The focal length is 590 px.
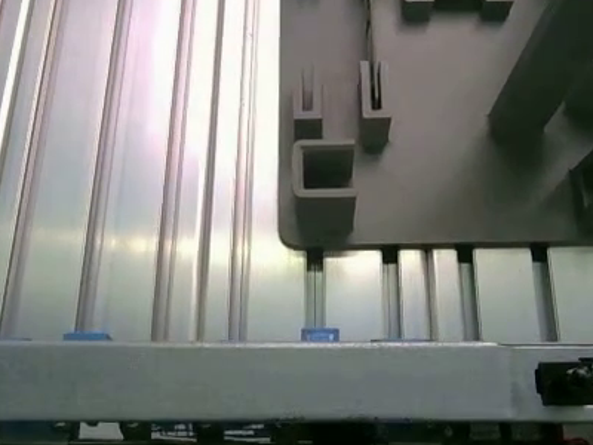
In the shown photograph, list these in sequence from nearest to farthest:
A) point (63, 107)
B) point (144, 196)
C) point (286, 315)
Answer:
point (286, 315) → point (144, 196) → point (63, 107)

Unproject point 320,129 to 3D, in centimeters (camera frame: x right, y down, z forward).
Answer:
(1.3, -4.9, 31.2)

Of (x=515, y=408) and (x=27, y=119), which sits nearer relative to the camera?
(x=515, y=408)

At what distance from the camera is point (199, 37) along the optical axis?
1.185 feet

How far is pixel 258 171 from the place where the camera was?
32.6 centimetres

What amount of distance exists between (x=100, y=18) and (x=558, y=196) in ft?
0.950

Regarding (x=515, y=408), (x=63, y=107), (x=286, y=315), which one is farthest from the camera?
(x=63, y=107)

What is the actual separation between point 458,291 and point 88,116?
22.9 centimetres

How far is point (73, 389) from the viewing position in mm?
122

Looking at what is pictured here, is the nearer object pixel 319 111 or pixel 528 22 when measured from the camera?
pixel 319 111

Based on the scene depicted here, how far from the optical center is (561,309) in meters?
0.294

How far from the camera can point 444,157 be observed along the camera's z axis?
322 mm

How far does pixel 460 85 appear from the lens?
33.8cm

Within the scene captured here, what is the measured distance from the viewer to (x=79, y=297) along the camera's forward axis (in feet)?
0.992

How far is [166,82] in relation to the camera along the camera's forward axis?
13.75 inches

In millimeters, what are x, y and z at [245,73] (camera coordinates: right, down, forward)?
(-30, -87, 350)

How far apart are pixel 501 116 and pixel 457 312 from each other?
0.107 meters

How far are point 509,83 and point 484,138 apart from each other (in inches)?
1.54

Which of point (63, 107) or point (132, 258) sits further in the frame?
point (63, 107)

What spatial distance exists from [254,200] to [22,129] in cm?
14.0

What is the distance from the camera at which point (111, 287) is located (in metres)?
0.304

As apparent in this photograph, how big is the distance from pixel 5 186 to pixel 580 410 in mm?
309

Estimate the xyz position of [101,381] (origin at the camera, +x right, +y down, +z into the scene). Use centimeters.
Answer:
(-4.1, 3.4, 12.2)
